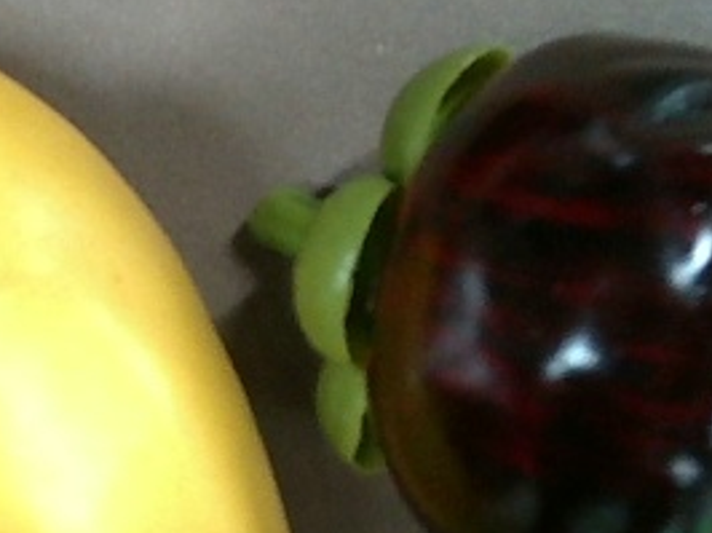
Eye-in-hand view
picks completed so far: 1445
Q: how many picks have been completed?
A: 1445 picks
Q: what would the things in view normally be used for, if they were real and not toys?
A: eating
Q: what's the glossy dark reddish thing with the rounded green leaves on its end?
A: looks like a mangosteen, probably fake
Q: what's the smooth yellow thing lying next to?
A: it's next to a shiny dark fruit with a green stem.
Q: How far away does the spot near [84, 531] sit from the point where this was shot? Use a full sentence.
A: The camera sees the spot near [84, 531] at a depth of 11.0 cm.
